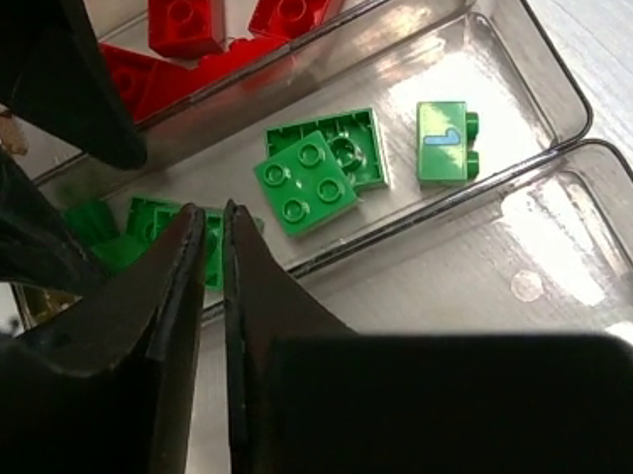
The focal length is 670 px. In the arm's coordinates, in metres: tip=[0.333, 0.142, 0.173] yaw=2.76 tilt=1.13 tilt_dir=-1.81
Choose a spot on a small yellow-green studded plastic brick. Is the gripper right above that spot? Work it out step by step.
Small yellow-green studded plastic brick: pixel (303, 180)
Spot straight below the gripper: (214, 220)
Error right in the image ≈ -0.002 m
Error up in the image ≈ 0.028 m
Image right, in the arm's axes = (cos(yaw), sin(yaw)) = (cos(2.76), sin(2.76)) = (-0.928, 0.372)
Image up, in the arm's axes = (-sin(yaw), cos(yaw)) = (-0.372, -0.928)
Move = error right × image right + error up × image up = -0.002 × (-0.928, 0.372) + 0.028 × (-0.372, -0.928) = (-0.009, -0.027) m
Goal = tip + move = (0.333, 0.142) + (-0.009, -0.027) = (0.324, 0.115) m
Length of the move = √((-0.009)² + (-0.027)²) = 0.028 m
Lined up (within 0.02 m)? 0.028 ≥ 0.02, so no
